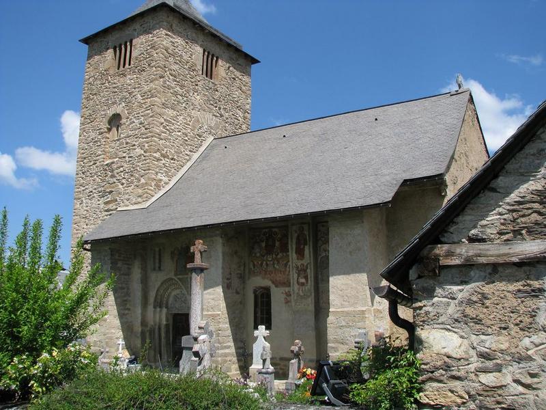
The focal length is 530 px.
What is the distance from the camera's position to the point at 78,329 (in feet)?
33.0

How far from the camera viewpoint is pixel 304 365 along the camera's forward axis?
12812 millimetres

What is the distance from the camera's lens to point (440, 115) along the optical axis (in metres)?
15.2

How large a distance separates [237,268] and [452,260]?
922cm

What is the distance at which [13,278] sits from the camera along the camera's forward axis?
9.36m

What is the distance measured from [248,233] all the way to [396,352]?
8.37 m

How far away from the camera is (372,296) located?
11.7 metres

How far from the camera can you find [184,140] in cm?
2050

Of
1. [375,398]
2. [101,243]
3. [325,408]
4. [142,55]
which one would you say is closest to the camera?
[375,398]

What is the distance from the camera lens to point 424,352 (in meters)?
6.01

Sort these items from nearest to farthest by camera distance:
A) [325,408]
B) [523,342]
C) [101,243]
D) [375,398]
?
[523,342]
[375,398]
[325,408]
[101,243]

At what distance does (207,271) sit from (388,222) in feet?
16.2

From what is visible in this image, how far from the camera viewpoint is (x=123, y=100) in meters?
20.7

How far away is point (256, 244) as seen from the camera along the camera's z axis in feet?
48.6

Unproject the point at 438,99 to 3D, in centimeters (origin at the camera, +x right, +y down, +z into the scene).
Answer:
(507, -323, 1614)

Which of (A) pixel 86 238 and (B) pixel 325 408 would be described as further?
(A) pixel 86 238

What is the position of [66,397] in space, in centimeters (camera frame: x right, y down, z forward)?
(-295, 275, 753)

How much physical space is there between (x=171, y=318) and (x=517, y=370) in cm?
1258

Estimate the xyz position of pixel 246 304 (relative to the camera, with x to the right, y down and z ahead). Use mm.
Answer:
(-735, 2776, 14719)

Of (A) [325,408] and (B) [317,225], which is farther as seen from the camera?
(B) [317,225]

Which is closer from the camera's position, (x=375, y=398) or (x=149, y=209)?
(x=375, y=398)

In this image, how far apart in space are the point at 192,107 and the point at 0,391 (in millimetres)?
13809

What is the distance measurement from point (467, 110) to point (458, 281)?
10.5m
